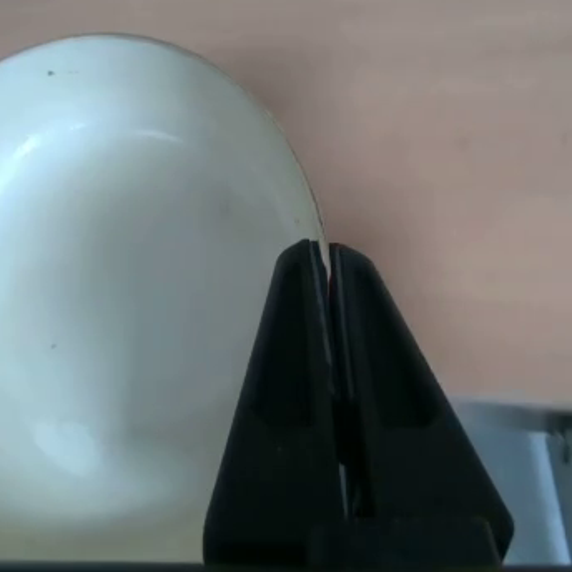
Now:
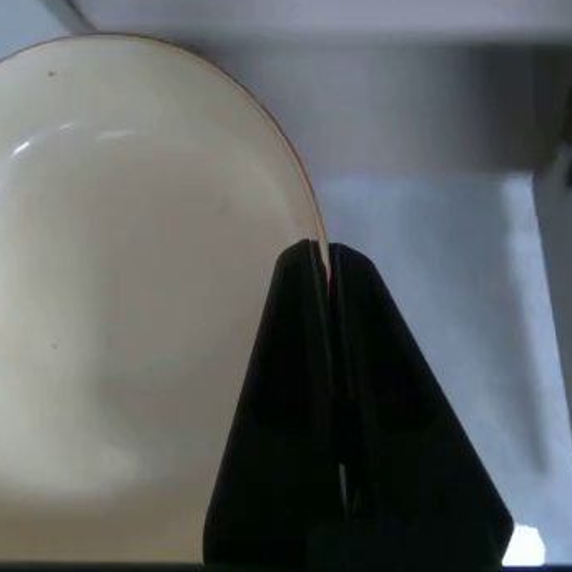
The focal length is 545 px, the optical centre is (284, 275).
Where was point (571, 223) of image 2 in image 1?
out of view
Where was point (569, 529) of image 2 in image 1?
out of view
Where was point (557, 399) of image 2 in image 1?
out of view
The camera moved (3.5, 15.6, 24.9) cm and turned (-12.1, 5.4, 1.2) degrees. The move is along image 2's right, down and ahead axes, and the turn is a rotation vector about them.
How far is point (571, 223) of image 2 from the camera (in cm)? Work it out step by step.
In image 1: out of view, so can't triangulate
Depth by eye ~ 50.2 cm
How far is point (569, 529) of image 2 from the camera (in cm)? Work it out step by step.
In image 1: out of view, so can't triangulate
Depth by eye ~ 65.5 cm
